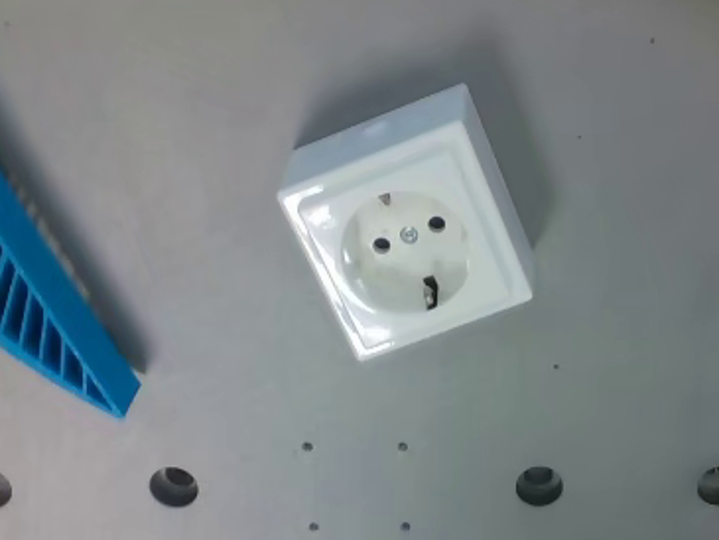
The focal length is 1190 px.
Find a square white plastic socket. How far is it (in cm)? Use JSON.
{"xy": [398, 207], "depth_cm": 36.9}
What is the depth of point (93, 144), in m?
0.39
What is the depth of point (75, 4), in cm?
37.3
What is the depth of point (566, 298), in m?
0.42
